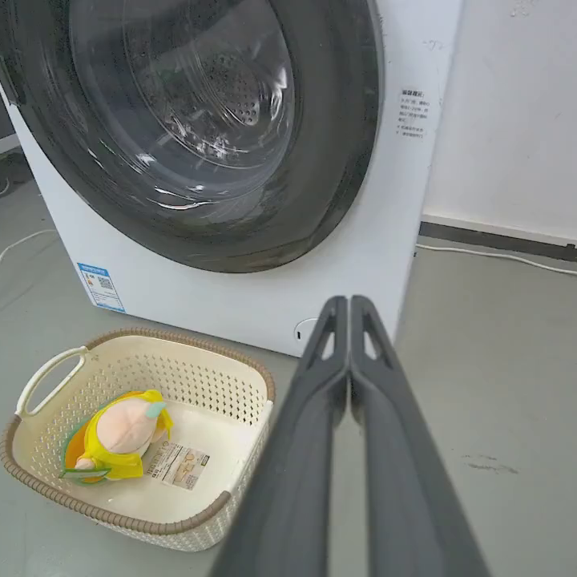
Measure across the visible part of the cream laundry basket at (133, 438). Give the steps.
Actual span ≈ 25.1 cm
Edge pixels: (99, 521), (178, 334)
Span in pixels = √((178 − 99)² + (521 − 334)²) = 203 px
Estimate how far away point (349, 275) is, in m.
0.559
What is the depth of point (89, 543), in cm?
49.7
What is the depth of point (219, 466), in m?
0.578
